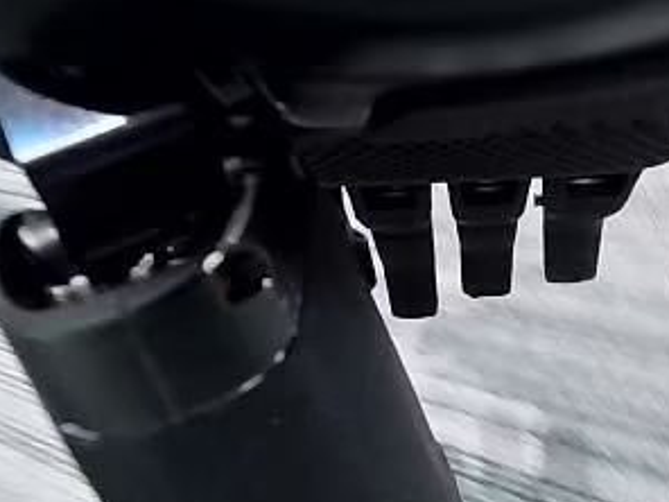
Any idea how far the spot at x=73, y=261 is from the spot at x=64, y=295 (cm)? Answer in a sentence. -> The distance from the spot at x=73, y=261 to the spot at x=64, y=295 is 0.4 centimetres.
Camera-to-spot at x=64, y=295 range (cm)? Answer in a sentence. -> In this image, the depth of the spot at x=64, y=295 is roughly 6.4 centimetres.
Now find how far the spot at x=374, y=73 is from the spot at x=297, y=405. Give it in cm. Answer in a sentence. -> distance from the spot at x=297, y=405 to the spot at x=374, y=73 is roughly 3.1 centimetres
